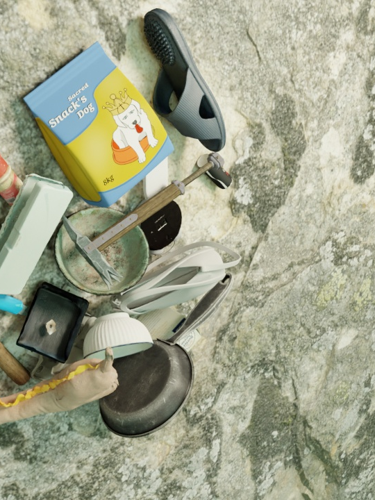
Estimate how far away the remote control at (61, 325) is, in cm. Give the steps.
Opposite edges: (66, 291), (39, 354)
Actual size across the view ≈ 11.9 cm
Size in pixels = √((66 − 39)² + (354 − 291)²) = 69 px
Focal length ≈ 640 px
Depth = focal length × actual size ÷ size in pixels = 640 × 11.9 ÷ 69 = 110.4 cm
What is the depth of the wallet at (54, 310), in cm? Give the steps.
Opposite edges: (67, 291), (40, 354)
Actual size across the view ≈ 11.4 cm
Size in pixels = √((67 − 40)² + (354 − 291)²) = 69 px
Depth = focal length × actual size ÷ size in pixels = 640 × 11.4 ÷ 69 = 105.7 cm
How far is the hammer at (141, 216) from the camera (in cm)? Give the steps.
Opposite edges: (74, 248), (231, 180)
Actual size across the view ≈ 28.6 cm
Size in pixels = √((231 − 74)² + (248 − 180)²) = 171 px
Depth = focal length × actual size ÷ size in pixels = 640 × 28.6 ÷ 171 = 107.0 cm
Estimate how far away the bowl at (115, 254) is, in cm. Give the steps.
Opposite edges: (54, 251), (149, 251)
Actual size across the view ≈ 15.7 cm
Size in pixels = 149 − 54 = 95 px
Depth = focal length × actual size ÷ size in pixels = 640 × 15.7 ÷ 95 = 105.8 cm
